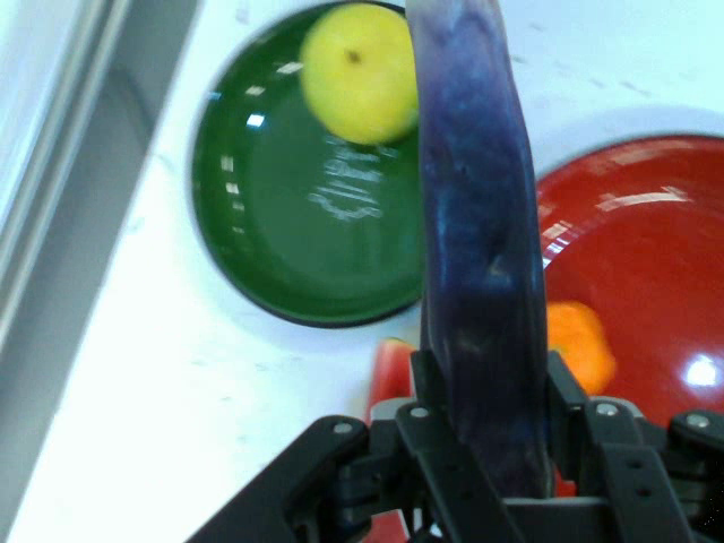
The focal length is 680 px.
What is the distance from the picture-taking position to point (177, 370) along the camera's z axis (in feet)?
1.69

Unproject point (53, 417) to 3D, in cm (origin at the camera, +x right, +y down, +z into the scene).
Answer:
(-24.3, 11.6, 54.3)

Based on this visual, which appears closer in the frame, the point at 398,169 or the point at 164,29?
the point at 398,169

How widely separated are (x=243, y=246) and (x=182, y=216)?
0.212ft

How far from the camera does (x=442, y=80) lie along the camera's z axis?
0.545 ft

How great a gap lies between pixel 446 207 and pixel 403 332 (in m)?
0.31

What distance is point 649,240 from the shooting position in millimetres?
419

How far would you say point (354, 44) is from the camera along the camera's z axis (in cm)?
42.5

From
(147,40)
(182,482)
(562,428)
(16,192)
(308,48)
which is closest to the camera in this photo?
(562,428)

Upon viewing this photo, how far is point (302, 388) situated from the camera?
0.48 m

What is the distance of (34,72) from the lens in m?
0.61

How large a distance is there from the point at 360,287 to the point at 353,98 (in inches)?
5.05

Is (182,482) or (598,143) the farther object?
(182,482)

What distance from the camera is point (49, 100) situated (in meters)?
0.61

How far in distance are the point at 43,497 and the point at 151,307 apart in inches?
6.72

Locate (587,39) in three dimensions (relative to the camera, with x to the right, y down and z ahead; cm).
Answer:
(14.7, -15.2, 45.2)

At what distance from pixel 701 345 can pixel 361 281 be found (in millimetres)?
215

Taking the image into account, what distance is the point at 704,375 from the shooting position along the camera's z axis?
0.40m

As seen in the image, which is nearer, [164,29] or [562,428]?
[562,428]

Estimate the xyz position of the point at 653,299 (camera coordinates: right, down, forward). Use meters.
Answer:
(0.175, 0.017, 0.417)

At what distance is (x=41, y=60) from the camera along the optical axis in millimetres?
607

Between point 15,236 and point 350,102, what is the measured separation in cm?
37.5

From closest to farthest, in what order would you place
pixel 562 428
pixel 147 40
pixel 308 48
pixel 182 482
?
pixel 562 428 < pixel 308 48 < pixel 182 482 < pixel 147 40
